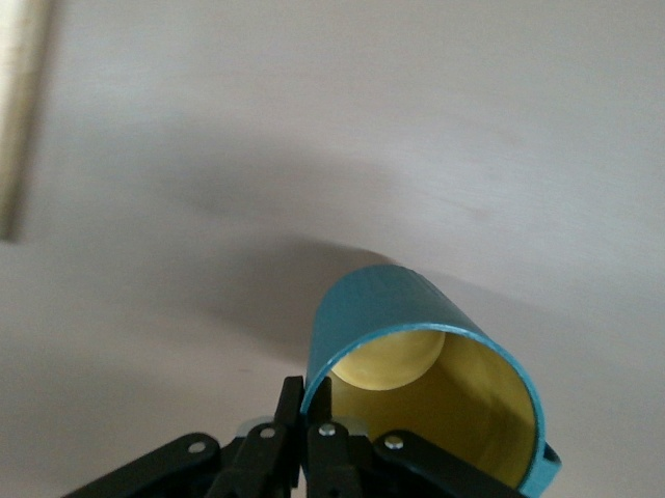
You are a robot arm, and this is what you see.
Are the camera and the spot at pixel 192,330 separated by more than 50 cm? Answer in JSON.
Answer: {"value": false}
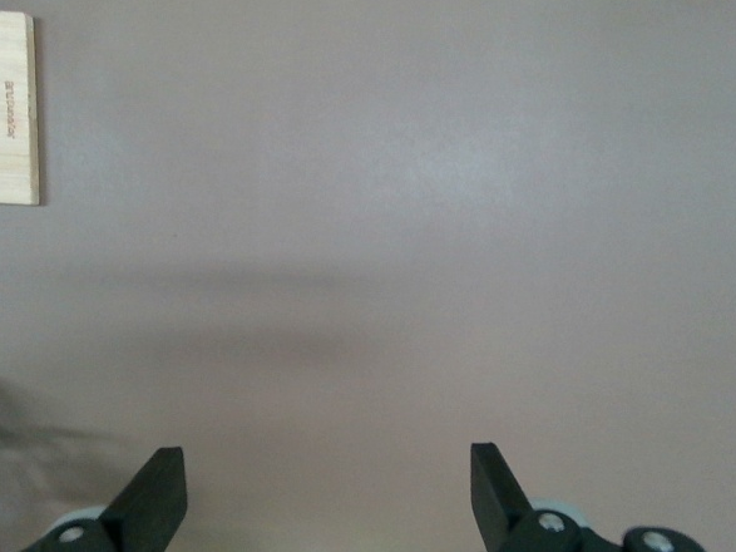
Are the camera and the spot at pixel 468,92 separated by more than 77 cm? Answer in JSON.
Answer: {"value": false}
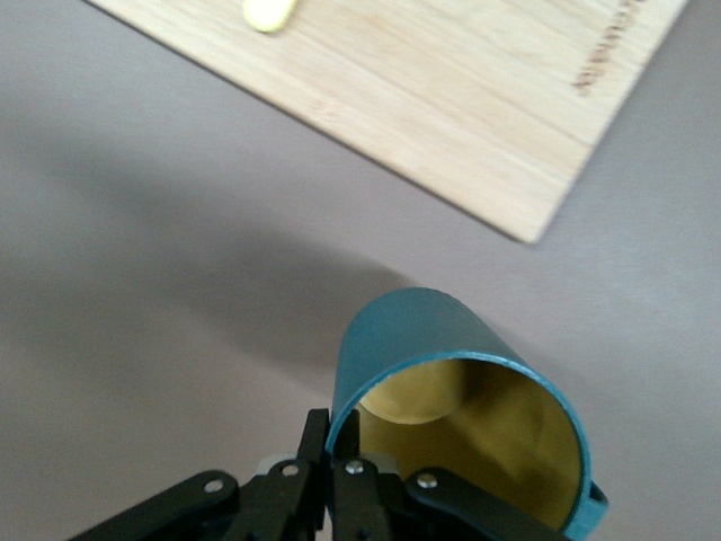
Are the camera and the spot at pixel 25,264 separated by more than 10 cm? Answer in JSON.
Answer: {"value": true}
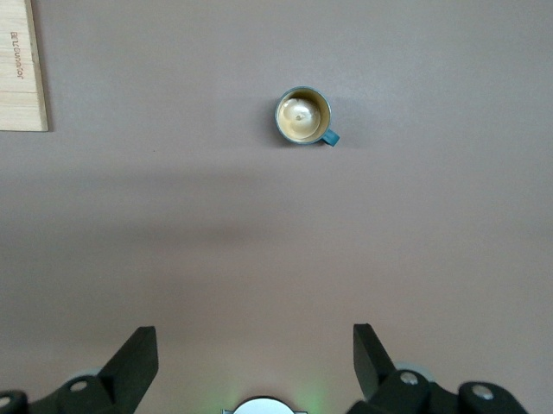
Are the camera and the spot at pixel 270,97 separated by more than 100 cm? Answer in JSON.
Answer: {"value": false}
